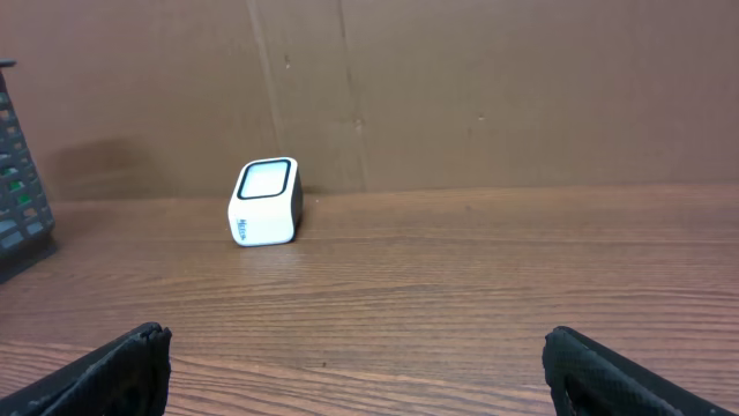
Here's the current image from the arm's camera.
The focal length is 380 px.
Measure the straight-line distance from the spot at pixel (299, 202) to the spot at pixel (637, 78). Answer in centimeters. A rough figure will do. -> About 50 centimetres, straight-line.
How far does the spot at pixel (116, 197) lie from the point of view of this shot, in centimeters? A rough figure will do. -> It's about 80 centimetres away.
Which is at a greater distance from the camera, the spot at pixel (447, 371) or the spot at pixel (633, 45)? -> It would be the spot at pixel (633, 45).
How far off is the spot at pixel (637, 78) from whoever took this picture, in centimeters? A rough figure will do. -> Maybe 50 centimetres.
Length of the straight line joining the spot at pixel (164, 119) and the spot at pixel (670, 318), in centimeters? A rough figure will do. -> 78 centimetres
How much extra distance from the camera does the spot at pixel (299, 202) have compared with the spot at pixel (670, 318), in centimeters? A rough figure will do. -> The spot at pixel (299, 202) sits 26 centimetres further back.
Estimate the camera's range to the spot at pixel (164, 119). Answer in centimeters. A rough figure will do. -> 69 centimetres.
